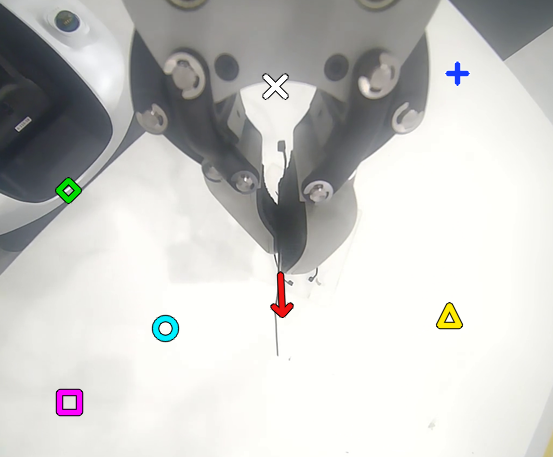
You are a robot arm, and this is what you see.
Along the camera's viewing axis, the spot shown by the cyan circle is 8 inches out.
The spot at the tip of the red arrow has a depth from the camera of 9 inches.
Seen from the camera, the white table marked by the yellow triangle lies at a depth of 11 inches.
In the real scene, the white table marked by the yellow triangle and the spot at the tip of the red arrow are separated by 8 inches, point to point.
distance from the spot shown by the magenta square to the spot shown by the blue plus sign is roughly 23 inches
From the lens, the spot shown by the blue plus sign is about 14 inches away.
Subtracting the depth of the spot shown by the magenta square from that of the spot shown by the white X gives 4 inches.
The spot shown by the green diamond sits 22 inches from the camera.
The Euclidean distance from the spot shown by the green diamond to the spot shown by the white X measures 22 inches.
